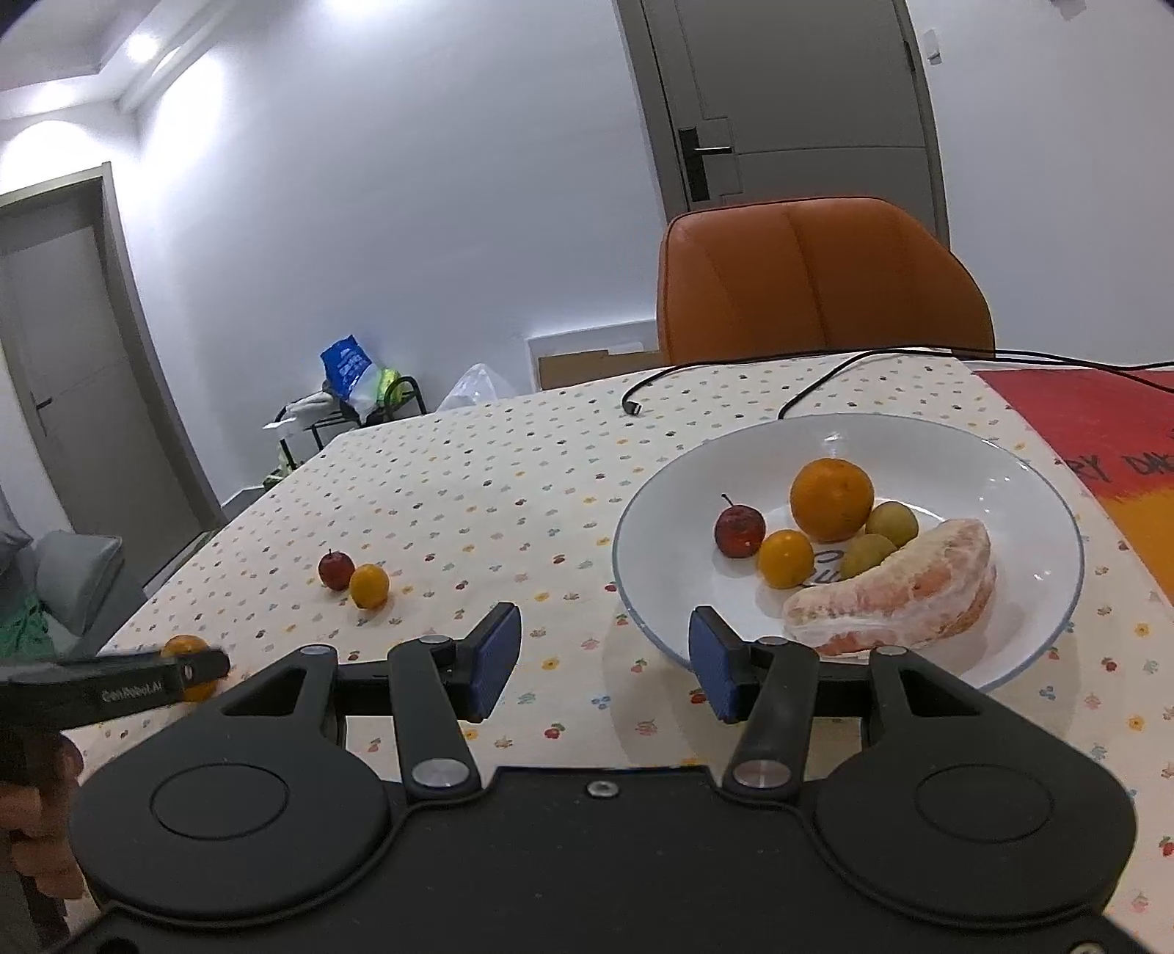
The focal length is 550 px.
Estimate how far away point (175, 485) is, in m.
2.21
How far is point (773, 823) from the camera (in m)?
0.05
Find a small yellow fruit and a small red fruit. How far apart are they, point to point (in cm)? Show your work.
Small yellow fruit: pixel (784, 555), depth ≈ 22.7 cm
Small red fruit: pixel (336, 568), depth ≈ 31.3 cm
Gap across the image ≈ 24.7 cm
Depth gap = 31.3 − 22.7 = 8.6 cm
Straight-line distance = √(gap across the image² + depth gap²) = √(24.7² + 8.6²) = 26.2 cm
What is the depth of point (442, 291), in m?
1.76
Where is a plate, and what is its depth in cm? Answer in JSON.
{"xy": [670, 568], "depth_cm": 24.2}
